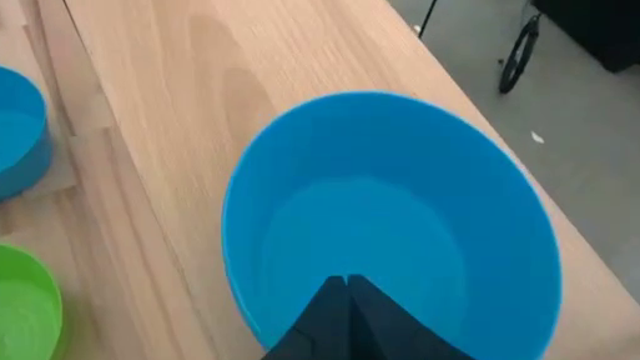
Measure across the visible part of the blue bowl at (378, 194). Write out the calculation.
Real size ~ 11.7 cm
Opposite edges: (223, 210), (556, 242)
Apparent size = sqrt((556 - 223)**2 + (242 - 210)**2) = 335 px
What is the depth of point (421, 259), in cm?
17.9
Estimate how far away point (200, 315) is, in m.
0.165
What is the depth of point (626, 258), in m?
1.439
